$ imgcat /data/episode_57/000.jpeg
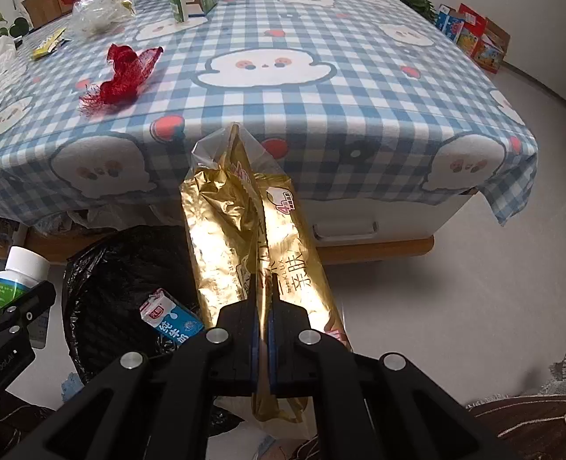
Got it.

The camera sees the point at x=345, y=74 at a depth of 21.4 cm.
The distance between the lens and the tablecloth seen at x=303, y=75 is 20.8 cm.
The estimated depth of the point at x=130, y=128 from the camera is 16.8 cm.
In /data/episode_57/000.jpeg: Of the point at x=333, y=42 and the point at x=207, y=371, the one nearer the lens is the point at x=207, y=371.
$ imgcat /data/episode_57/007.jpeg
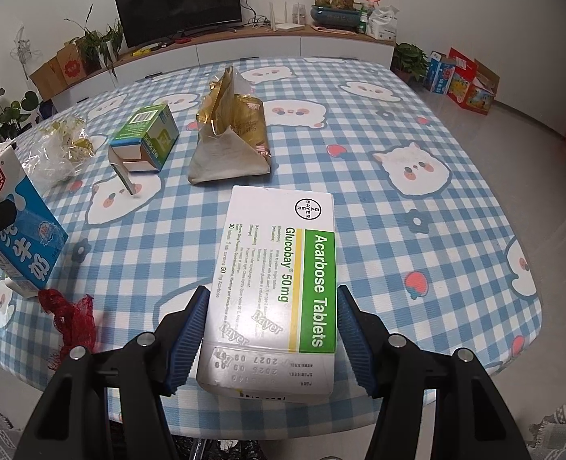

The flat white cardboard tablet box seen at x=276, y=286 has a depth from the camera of 11.5 cm.
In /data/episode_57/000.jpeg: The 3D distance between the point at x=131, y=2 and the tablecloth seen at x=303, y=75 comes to 36.9 cm.
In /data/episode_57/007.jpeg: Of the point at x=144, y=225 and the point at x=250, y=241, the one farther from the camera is the point at x=144, y=225.
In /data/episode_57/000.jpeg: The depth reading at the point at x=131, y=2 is 27.8 cm.
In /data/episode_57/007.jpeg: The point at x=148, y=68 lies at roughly 105.3 cm from the camera.
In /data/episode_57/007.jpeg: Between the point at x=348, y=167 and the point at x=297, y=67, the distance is 30.4 cm.
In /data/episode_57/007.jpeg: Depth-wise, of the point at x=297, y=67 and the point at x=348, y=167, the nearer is the point at x=348, y=167.
